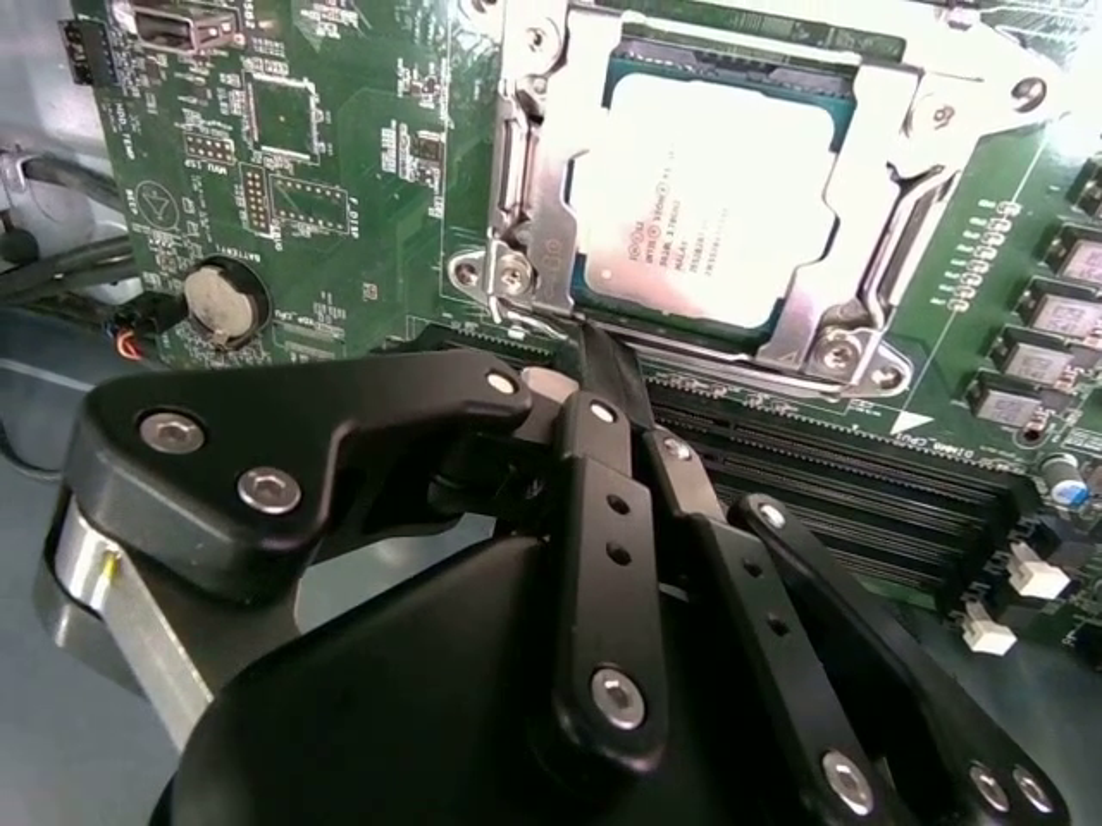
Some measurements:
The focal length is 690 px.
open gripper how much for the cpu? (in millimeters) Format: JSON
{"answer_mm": 47}
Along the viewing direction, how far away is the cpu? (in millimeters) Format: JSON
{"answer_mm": 127}
